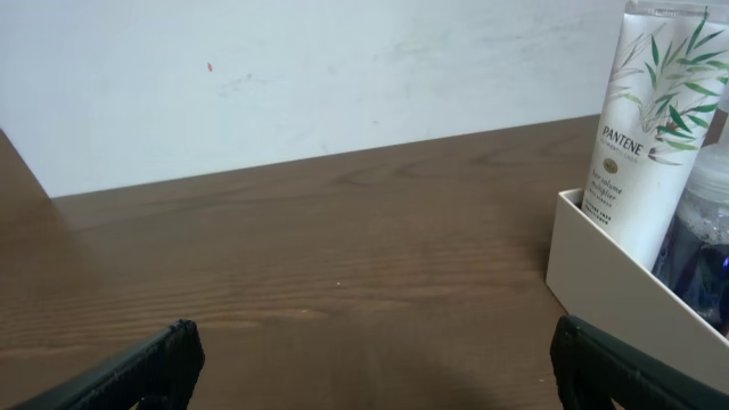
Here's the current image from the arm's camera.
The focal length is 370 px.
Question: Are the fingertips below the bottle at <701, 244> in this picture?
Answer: yes

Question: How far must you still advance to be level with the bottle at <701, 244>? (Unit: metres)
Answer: 0.111

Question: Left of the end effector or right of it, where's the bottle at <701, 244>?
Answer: right

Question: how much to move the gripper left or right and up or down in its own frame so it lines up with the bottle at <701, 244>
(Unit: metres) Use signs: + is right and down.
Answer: 0.194, 0.041

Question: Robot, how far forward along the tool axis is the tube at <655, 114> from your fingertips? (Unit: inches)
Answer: 4.8

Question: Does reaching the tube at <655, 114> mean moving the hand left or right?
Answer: right

